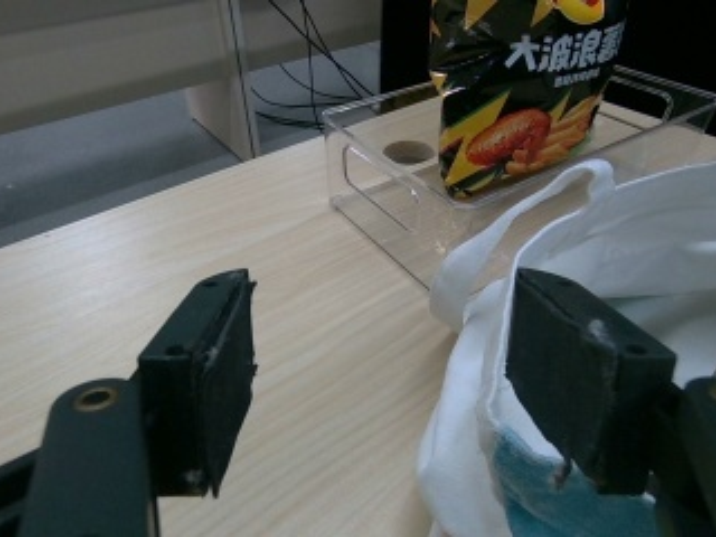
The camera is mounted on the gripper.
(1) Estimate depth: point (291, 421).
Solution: 252 mm
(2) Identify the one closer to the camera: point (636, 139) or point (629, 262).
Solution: point (629, 262)
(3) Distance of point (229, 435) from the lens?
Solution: 81 mm
